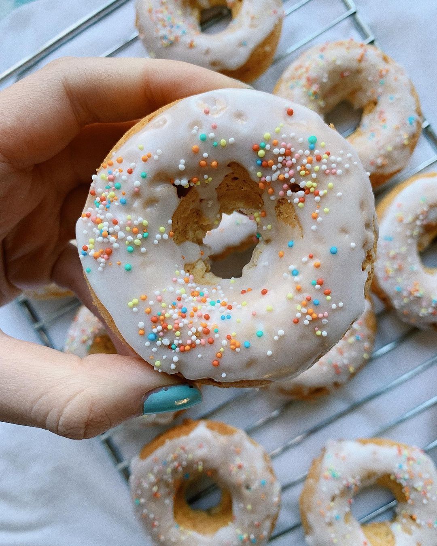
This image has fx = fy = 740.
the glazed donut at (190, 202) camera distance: 206 millimeters.
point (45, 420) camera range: 203 millimeters.
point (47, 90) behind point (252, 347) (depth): 32 millimeters.
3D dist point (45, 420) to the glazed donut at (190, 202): 72 millimeters.
